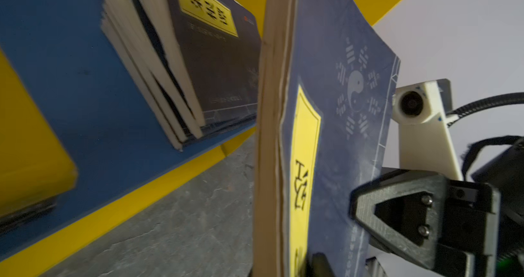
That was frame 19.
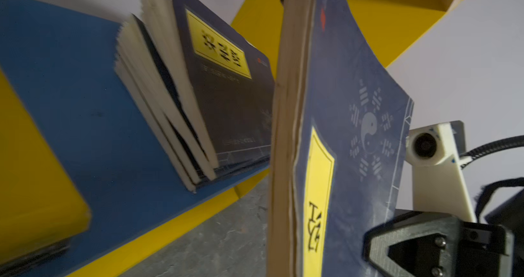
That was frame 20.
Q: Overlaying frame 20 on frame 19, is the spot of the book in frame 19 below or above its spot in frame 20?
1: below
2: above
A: 2
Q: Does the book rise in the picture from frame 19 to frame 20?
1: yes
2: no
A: 2
